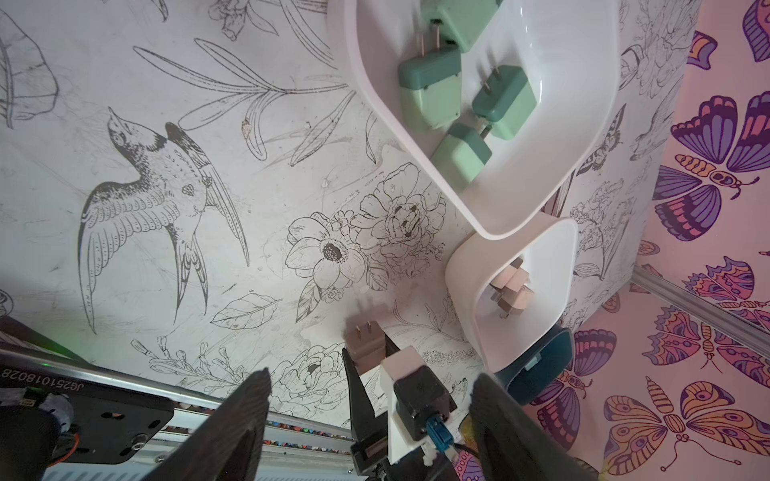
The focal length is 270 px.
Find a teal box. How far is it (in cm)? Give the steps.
Location: (429, 75)
Edge pixels: (399, 90), (461, 86)
Size in pixels = √((461 - 399)² + (90 - 86)²) = 62 px
Physical size ≈ 4.6 cm
Depth = focal length × physical size / size in pixels = 270 × 4.6 / 62 = 20.0 cm
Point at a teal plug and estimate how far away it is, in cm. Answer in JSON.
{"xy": [503, 102], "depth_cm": 22.9}
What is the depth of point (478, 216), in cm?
26.1
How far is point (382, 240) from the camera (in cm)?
28.0
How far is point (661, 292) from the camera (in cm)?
75.6
